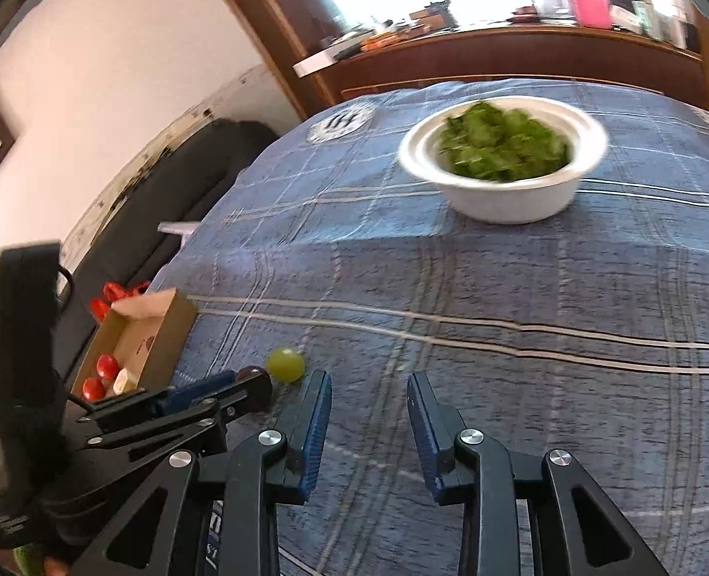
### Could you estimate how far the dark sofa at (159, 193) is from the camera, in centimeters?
~99.0cm.

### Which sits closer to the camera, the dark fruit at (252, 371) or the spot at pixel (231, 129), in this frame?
The dark fruit at (252, 371).

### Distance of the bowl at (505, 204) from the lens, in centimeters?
~15.9cm.

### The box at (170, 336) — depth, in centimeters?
~25.5cm.

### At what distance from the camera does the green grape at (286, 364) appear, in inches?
~6.9in.

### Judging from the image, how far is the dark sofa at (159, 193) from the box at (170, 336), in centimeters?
~103.8cm.

